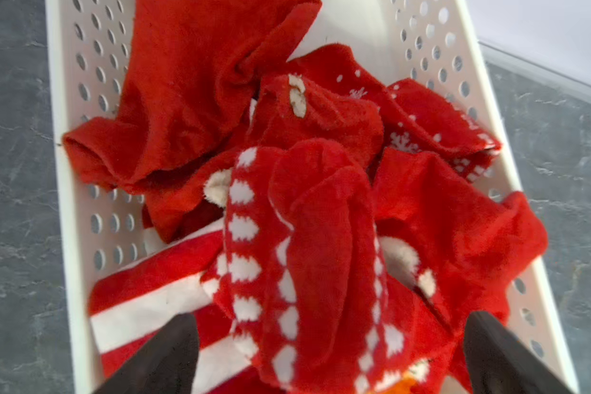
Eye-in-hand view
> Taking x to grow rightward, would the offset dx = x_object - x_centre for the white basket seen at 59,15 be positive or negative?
negative
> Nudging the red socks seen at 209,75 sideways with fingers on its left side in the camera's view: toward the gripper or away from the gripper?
toward the gripper
